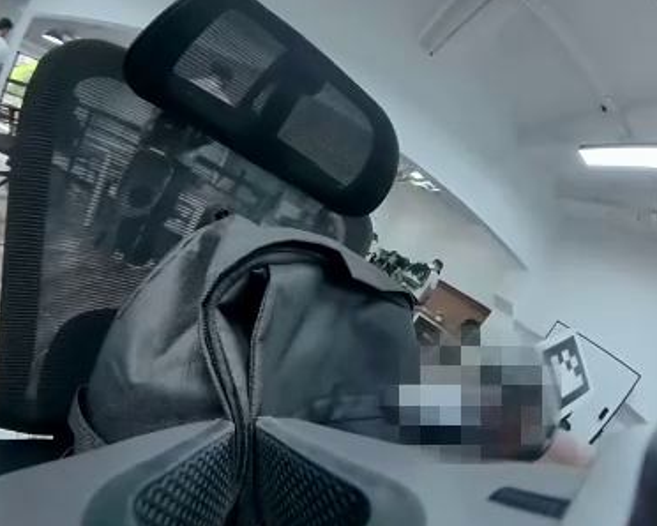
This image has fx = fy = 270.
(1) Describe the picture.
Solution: A tilted view of a white-walled room shows a dark backpack in front of a black mesh office chair, with gripper jaws at the bottom and a pixelated patch on the right.
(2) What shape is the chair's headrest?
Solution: It is a wide rectangle with rounded corners.
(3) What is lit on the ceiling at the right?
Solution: A rectangular light fixture.
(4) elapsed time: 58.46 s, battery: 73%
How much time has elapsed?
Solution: The elapsed time is 58.46 s.
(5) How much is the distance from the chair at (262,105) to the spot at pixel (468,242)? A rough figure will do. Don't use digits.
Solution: Four hundred twenty-nine centimetres.
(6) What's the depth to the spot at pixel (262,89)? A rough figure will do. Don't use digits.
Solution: Twenty-eight centimetres.
